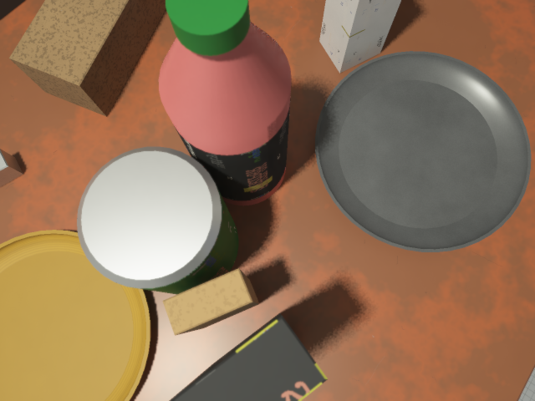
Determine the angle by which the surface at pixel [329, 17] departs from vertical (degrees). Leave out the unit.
0
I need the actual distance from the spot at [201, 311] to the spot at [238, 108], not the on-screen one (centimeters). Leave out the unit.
10.4
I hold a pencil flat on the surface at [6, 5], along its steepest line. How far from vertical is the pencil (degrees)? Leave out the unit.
0
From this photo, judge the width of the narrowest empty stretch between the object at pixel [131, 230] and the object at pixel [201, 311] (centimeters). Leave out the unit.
0.4
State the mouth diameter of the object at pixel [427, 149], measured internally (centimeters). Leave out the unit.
15.4
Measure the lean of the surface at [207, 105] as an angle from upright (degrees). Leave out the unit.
27
